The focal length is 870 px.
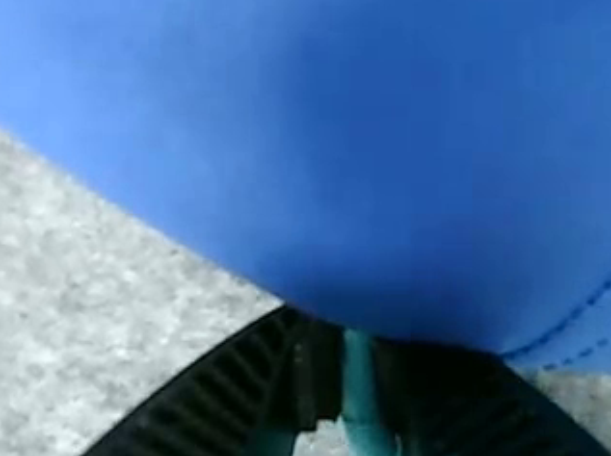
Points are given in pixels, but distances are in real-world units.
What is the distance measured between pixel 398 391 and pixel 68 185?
4.6cm

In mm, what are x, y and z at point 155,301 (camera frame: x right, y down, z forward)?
(-19, 9, 117)

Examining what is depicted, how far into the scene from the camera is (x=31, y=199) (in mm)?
109

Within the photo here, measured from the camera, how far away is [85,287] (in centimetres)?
11.7

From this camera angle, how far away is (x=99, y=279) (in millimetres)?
116

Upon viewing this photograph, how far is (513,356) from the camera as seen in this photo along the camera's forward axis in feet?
0.34

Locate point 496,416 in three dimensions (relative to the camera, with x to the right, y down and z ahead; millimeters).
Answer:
(21, 21, 97)

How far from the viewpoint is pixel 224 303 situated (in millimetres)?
116

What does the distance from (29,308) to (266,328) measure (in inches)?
1.24

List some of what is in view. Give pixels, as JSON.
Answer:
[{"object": "blue shirt", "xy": [411, 12]}]

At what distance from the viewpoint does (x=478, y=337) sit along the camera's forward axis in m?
0.10

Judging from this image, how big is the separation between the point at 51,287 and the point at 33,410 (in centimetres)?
2.3

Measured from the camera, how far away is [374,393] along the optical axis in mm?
116

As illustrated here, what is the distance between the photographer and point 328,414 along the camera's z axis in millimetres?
118
